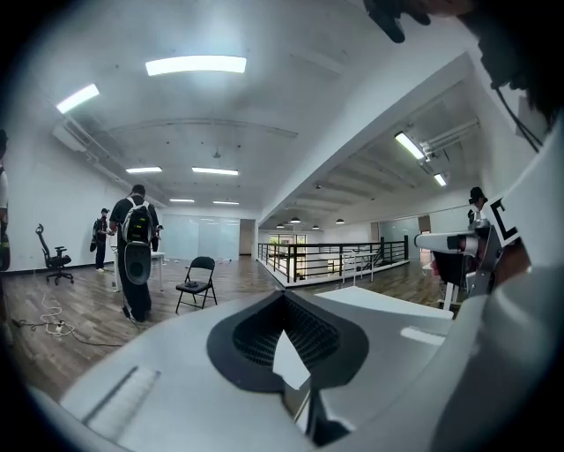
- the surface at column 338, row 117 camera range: 1.35 m
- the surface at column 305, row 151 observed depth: 2.25 m
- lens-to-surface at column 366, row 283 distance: 2.62 m
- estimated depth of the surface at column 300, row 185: 2.42 m
